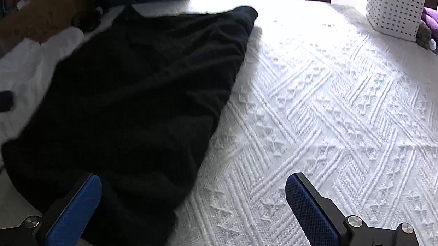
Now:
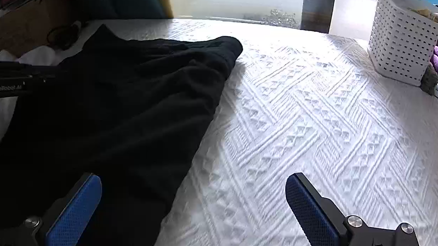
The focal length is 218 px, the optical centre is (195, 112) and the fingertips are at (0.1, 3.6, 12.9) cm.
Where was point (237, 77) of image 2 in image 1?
[256, 36]
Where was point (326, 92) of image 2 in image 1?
[333, 44]
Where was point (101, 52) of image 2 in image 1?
[128, 28]
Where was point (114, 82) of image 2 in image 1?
[142, 50]
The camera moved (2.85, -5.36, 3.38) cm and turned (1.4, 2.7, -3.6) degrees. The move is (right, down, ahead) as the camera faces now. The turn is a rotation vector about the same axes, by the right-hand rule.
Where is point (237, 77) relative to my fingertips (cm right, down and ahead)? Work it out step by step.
Same point in image 1: (256, 36)
Lens distortion: too large to triangulate
Depth ≈ 26.7 cm
Right of the camera ≈ 5.3 cm
Down from the camera ≈ -4.4 cm
Offset = (right, down, depth) − fingertips = (5.3, -4.4, 26.7) − (0.1, 3.6, 12.9) = (5.2, -8.0, 13.8) cm
Between the fingers? no
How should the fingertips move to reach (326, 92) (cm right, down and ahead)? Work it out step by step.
Same point in image 1: (333, 44)
Lens distortion: too large to triangulate
Depth ≈ 23.1 cm
Right of the camera ≈ 16.0 cm
Down from the camera ≈ -2.4 cm
Offset = (right, down, depth) − fingertips = (16.0, -2.4, 23.1) − (0.1, 3.6, 12.9) = (15.9, -6.0, 10.2) cm
Between the fingers? no
